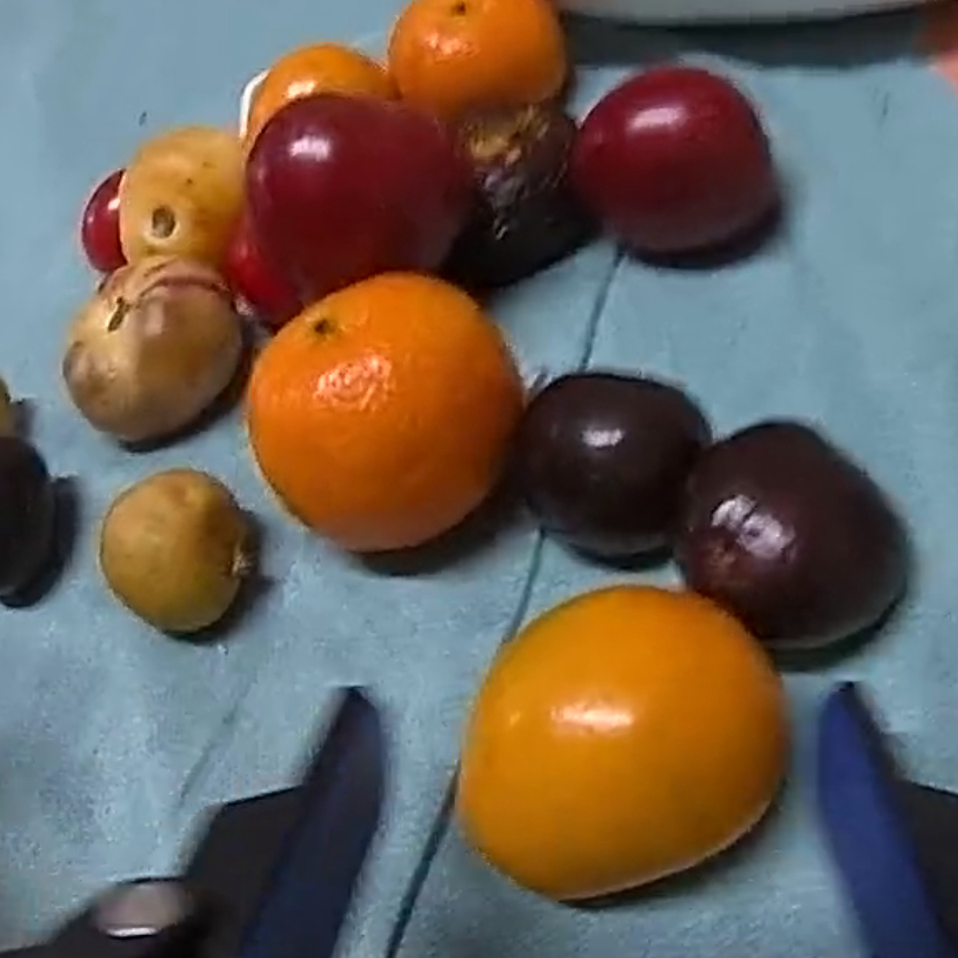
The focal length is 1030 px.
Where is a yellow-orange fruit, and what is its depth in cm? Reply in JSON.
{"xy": [625, 737], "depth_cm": 11.1}
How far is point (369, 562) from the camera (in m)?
0.173
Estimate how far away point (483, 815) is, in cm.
11.7
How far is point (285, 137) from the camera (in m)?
0.172
